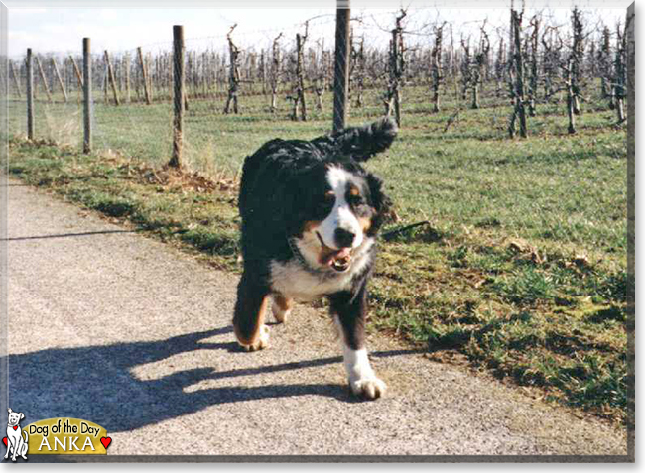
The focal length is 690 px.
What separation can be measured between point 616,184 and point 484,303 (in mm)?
7214

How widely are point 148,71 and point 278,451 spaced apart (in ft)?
121

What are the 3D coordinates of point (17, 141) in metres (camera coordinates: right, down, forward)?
(-7.07, -2.21, 16.02)

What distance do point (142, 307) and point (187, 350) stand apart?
928 millimetres

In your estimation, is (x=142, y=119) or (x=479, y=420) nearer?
(x=479, y=420)

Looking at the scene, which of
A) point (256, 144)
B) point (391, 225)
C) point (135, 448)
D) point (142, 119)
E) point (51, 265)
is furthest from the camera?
point (142, 119)

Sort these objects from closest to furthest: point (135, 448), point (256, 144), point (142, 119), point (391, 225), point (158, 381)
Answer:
point (135, 448) → point (158, 381) → point (391, 225) → point (256, 144) → point (142, 119)

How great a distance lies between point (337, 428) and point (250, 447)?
43 cm

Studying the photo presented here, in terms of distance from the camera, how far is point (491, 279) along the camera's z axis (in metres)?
5.42

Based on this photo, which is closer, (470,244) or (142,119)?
(470,244)

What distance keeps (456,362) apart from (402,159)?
11664mm

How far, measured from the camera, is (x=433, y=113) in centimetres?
2781

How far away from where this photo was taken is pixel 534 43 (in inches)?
830

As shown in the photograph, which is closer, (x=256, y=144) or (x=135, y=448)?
(x=135, y=448)

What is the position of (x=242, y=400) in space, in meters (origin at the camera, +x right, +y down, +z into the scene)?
(-0.41, 0.84, 3.57)

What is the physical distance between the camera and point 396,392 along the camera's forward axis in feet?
12.1

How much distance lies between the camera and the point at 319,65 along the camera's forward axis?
4044 cm

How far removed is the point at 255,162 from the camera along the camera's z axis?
4.40 metres

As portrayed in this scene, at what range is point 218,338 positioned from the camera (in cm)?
442

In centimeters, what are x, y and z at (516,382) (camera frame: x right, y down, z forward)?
(107, 81, 383)

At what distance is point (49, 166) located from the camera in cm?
1159

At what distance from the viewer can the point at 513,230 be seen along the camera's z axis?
757 cm

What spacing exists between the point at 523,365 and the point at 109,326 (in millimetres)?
2657
